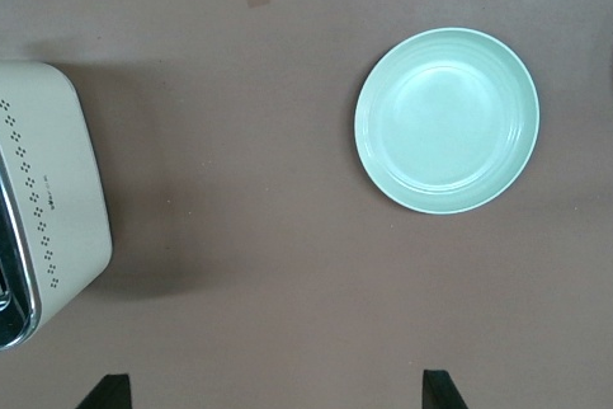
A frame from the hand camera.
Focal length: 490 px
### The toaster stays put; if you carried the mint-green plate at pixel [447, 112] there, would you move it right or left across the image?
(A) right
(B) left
(B) left

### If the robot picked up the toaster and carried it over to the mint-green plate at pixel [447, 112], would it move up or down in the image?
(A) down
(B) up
(B) up

